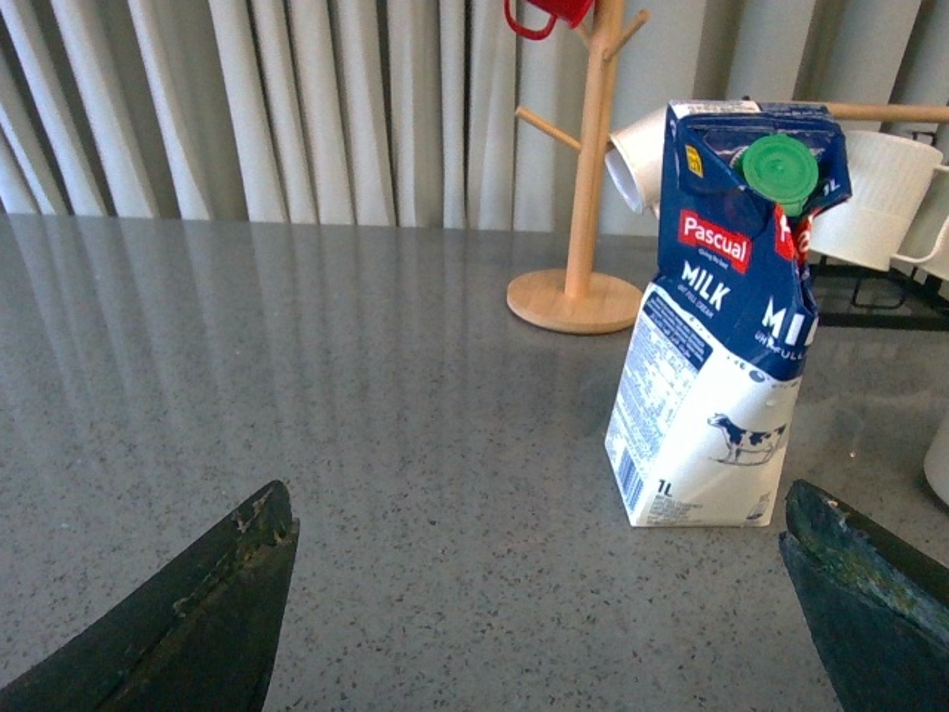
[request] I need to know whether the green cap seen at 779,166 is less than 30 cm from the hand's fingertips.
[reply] yes
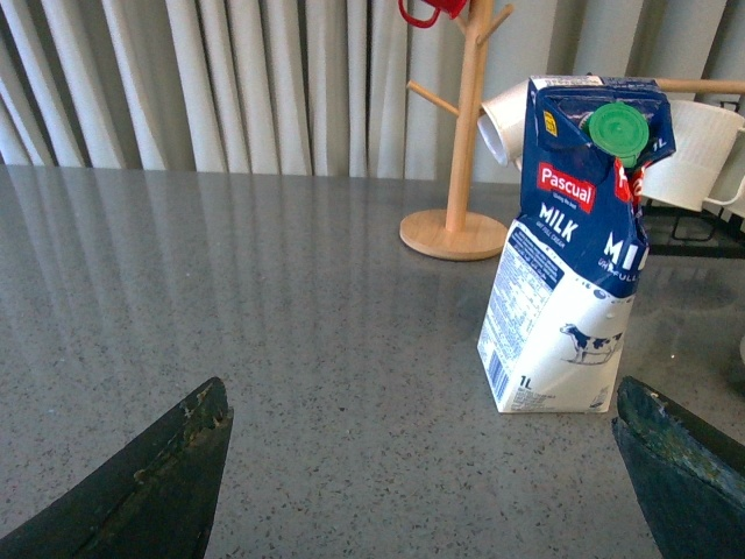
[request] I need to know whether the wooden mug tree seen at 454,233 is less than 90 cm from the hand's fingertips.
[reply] yes
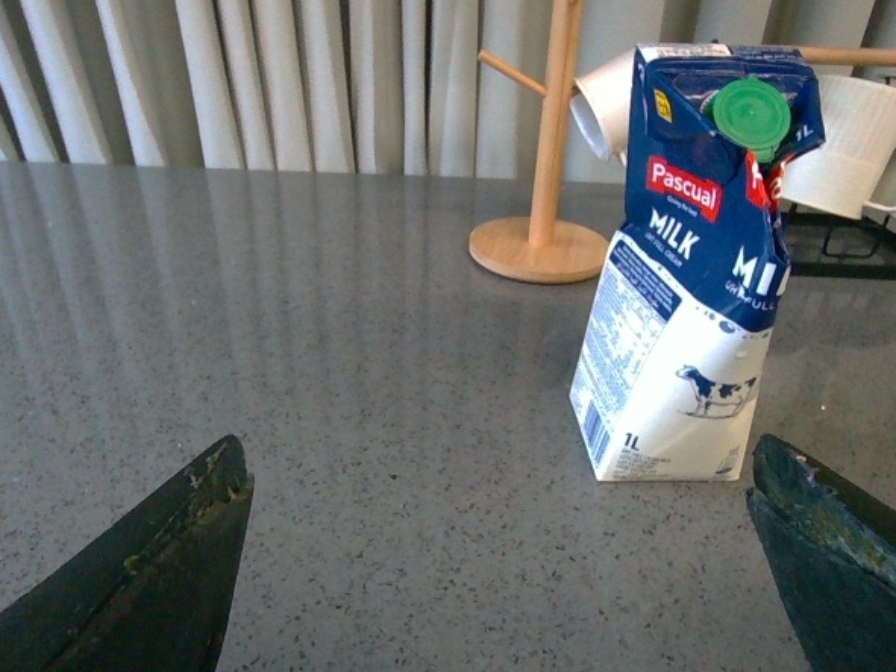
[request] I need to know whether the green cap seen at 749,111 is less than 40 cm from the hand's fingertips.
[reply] yes
